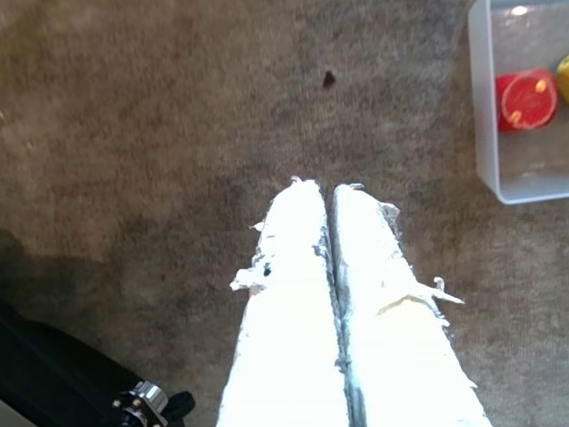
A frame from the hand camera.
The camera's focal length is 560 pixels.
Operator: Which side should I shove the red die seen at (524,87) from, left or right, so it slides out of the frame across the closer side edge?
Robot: Left
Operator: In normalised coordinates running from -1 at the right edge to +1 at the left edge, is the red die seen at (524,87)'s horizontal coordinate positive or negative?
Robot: Negative
